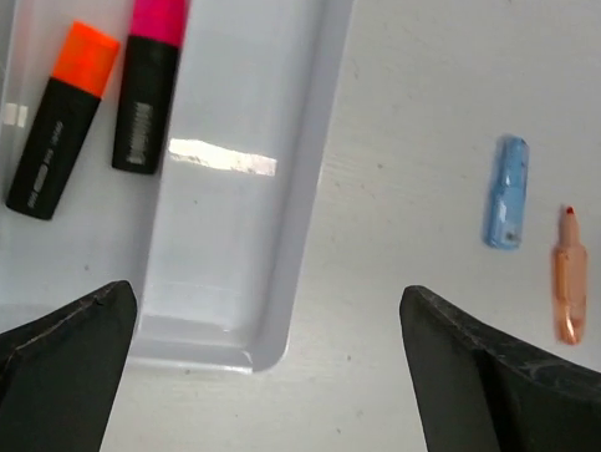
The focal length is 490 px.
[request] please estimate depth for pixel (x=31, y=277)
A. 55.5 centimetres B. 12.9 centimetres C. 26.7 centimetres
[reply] C. 26.7 centimetres
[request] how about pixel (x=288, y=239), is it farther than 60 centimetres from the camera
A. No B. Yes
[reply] A. No
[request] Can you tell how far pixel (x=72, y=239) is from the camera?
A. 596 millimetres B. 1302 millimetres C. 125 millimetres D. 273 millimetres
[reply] D. 273 millimetres
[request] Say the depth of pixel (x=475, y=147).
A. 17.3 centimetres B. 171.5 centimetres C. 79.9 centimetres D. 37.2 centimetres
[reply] D. 37.2 centimetres
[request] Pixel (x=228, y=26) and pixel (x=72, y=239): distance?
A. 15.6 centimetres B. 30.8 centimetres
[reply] A. 15.6 centimetres
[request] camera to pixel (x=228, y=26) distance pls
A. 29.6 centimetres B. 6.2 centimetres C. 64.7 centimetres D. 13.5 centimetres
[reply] A. 29.6 centimetres
